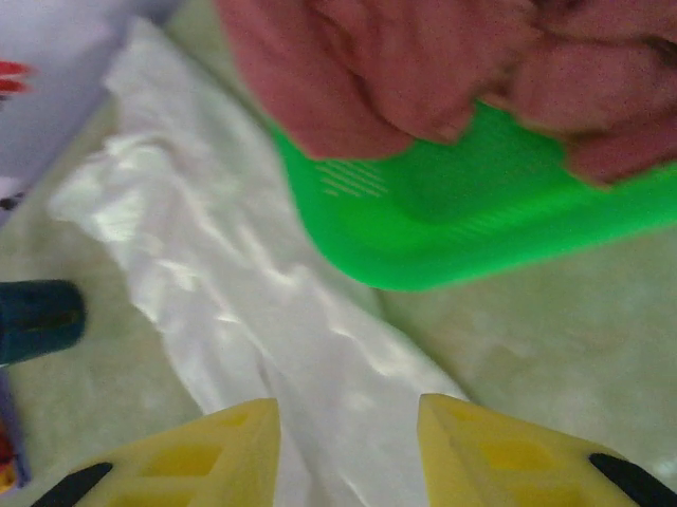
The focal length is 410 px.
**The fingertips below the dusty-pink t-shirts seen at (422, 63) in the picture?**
Yes.

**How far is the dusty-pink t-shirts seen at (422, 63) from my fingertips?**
245mm away.

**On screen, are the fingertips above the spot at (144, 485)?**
Yes.

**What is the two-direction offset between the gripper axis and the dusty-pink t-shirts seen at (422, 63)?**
It's 51mm to the right and 73mm up in the gripper's frame.

